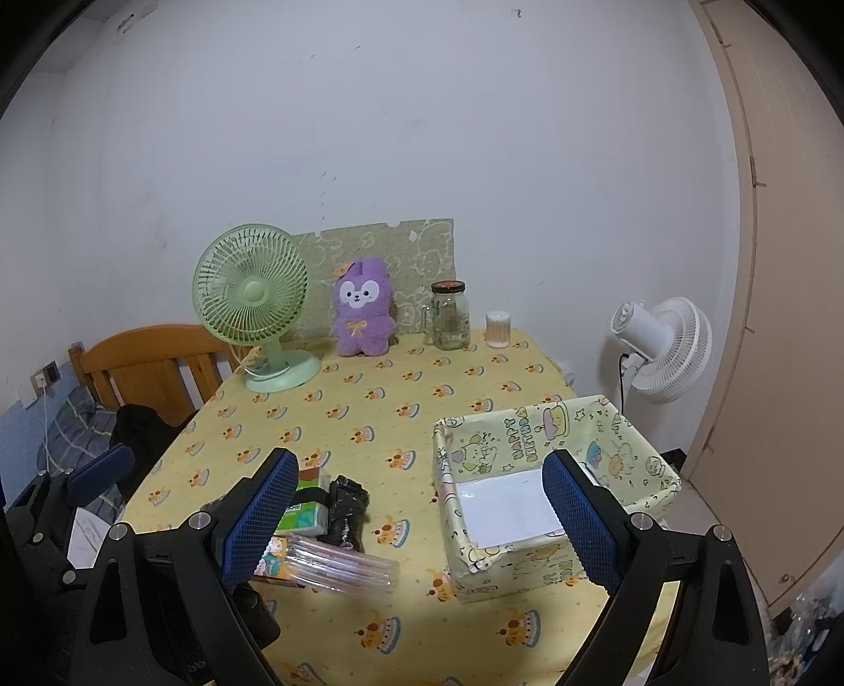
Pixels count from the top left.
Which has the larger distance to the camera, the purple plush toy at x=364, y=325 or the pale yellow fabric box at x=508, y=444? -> Looks like the purple plush toy.
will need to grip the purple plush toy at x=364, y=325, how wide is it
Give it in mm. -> Something like 122 millimetres.
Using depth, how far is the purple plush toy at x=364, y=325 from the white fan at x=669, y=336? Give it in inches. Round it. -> That's roughly 29 inches.
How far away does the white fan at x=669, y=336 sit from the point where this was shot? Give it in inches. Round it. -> Maybe 25 inches.
